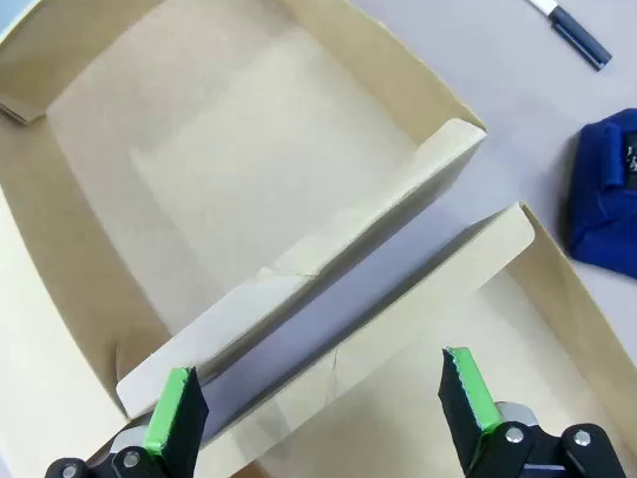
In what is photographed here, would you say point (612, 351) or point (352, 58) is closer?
point (612, 351)

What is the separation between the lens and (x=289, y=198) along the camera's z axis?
24.7 cm

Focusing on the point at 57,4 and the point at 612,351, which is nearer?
the point at 612,351

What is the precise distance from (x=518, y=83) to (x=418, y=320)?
7.18 inches

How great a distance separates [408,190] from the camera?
0.154 meters

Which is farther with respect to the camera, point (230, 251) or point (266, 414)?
point (230, 251)

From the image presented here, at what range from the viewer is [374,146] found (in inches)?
9.63

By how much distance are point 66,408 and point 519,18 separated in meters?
0.354

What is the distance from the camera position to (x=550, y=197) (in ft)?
0.752

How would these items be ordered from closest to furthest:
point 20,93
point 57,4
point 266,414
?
1. point 266,414
2. point 57,4
3. point 20,93

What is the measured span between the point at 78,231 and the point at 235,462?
16.6 cm

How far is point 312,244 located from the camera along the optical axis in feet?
0.519

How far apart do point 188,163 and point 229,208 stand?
4.1cm

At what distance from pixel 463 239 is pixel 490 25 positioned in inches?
6.42

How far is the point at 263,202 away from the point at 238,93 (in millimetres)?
74

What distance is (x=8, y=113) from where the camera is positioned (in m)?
0.233

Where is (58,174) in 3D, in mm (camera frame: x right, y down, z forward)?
(-177, -46, 253)

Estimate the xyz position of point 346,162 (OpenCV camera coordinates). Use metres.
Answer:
(0.016, -0.045, 0.246)

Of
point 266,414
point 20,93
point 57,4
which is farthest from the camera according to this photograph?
point 20,93

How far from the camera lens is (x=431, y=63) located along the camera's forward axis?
0.810ft

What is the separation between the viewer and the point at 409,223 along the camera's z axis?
23.6 cm

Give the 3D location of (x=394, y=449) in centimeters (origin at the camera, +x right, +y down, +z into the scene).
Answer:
(4.4, 12.1, 22.4)

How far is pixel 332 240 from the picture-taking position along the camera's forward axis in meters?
0.156
